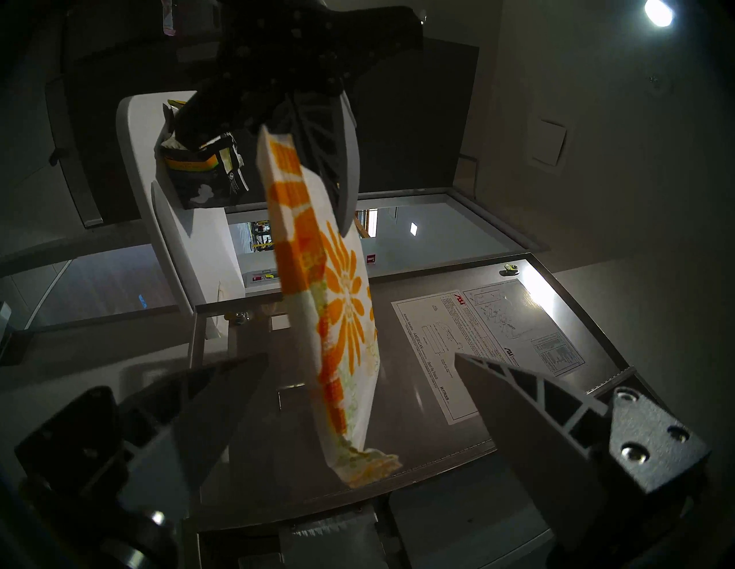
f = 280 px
Q: The spot at column 562, row 266 — depth (cm)? Say it as you would aloud.
A: one hundred thirty-two centimetres
Q: If you measured from the camera, would the spot at column 381, row 288 or the spot at column 382, row 79 be closer?
A: the spot at column 381, row 288
Q: Depth reading at the spot at column 289, row 451 (cm)? Say it as you would aloud.
A: thirty centimetres
Q: depth from camera for the spot at column 361, row 177
[cm] Say it as you would aloud.
A: one hundred seventy-seven centimetres
